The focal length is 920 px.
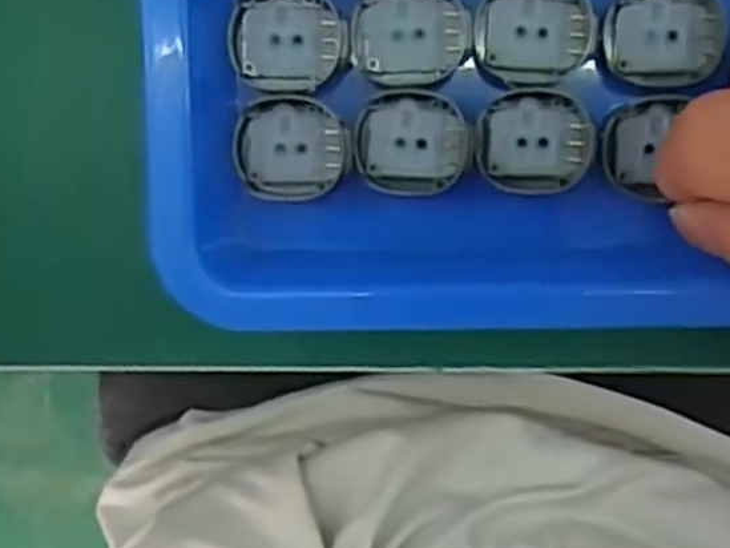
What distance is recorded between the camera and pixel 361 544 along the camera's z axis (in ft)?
1.09

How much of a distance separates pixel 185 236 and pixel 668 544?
0.769 ft

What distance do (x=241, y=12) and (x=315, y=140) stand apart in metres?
0.04

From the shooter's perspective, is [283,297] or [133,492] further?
[133,492]

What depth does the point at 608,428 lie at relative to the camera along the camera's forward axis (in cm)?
39.7

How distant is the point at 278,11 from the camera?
8.79 inches

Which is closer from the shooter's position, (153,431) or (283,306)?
(283,306)

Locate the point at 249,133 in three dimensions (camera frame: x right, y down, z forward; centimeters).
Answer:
(-2.9, -3.5, 22.8)

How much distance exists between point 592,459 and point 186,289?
19.0cm

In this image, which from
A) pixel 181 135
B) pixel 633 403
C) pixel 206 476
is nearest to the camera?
pixel 181 135

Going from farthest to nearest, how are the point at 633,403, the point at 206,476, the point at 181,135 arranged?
the point at 633,403 → the point at 206,476 → the point at 181,135

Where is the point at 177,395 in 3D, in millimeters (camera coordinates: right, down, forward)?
(-80, 52, 396)

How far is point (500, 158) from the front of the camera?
225 millimetres

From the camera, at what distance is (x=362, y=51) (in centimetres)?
22.4

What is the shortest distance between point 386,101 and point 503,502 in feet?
0.57

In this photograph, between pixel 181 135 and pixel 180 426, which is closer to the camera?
pixel 181 135

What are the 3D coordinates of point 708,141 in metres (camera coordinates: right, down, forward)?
(0.066, -0.026, 0.175)

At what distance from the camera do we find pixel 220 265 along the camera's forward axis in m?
0.22

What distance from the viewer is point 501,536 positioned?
0.34m

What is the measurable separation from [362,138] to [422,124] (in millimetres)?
15

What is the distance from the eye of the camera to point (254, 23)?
0.734 ft

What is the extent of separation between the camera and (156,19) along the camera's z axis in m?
0.21

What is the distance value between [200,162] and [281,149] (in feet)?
0.07
